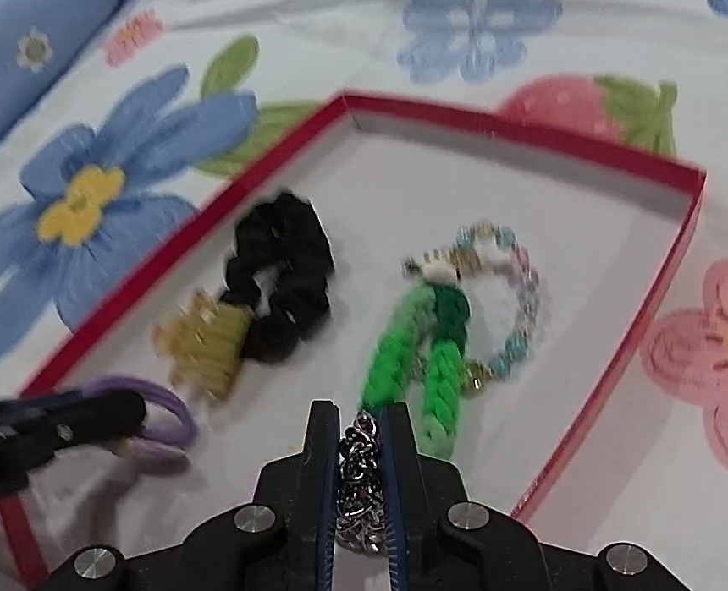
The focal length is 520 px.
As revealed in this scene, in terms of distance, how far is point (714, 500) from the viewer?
0.408 feet

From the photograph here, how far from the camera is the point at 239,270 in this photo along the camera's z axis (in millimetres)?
233

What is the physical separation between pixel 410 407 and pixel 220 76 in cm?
31.2

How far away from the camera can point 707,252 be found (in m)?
0.174

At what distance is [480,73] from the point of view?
0.287 m

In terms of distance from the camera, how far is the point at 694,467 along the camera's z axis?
0.133 metres

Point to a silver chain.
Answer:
(361,493)

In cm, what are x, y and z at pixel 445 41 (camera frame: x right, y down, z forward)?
(5.5, -16.8, 31.3)

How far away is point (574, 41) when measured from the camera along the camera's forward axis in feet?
0.857

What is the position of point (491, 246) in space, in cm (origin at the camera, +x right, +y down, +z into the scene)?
(5.0, -1.9, 20.0)

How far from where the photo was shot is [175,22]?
17.31 inches

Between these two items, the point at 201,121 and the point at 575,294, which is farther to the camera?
the point at 201,121

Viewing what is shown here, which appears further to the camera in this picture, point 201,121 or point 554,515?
point 201,121

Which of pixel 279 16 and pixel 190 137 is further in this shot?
pixel 279 16

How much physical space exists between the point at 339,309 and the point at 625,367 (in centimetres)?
11.9

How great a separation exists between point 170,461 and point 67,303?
133 mm

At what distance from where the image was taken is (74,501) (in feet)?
0.645
